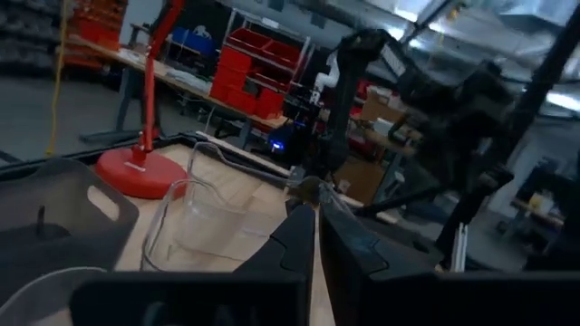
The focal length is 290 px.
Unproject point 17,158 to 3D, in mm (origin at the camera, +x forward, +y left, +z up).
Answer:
(1954, 1848, 45)

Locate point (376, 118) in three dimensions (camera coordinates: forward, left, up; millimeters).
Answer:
(2410, -693, 390)

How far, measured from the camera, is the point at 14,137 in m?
2.188

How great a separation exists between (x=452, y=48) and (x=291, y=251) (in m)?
4.863

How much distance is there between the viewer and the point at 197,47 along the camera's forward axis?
3.924 m

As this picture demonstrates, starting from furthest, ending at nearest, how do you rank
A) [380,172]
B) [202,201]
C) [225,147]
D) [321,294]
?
[380,172] > [225,147] > [202,201] > [321,294]

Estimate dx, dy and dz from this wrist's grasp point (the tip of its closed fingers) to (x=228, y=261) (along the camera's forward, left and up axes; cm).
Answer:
(29.8, 9.8, -11.4)

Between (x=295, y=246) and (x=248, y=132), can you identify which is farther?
(x=248, y=132)

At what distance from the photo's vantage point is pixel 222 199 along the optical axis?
0.574m

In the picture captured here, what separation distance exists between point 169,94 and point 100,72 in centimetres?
127.3

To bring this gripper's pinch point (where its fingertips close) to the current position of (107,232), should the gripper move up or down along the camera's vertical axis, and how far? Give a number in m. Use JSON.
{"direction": "down", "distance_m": 0.040}

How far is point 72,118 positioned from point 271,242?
3.603 meters

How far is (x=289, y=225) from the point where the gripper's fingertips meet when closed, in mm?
28

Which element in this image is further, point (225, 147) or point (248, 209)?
point (225, 147)

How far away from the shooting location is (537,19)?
3.381m

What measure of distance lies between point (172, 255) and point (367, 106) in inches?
88.53

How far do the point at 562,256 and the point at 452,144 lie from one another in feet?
1.844

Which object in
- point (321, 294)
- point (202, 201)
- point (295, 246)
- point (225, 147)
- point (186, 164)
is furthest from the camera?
point (225, 147)

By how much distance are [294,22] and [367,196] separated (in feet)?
10.337

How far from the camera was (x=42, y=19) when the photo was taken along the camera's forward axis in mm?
3450

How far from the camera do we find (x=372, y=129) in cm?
228.1

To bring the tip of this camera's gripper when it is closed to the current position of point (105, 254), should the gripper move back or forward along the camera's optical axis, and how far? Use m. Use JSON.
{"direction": "forward", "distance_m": 0.159}

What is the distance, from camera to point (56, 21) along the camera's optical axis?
3.568 m

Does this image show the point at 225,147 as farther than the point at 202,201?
Yes

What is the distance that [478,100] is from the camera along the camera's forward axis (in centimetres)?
43.2

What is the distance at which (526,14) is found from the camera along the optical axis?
11.101 ft

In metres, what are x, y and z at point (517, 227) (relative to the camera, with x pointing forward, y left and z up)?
(3.936, -3.050, -0.844)
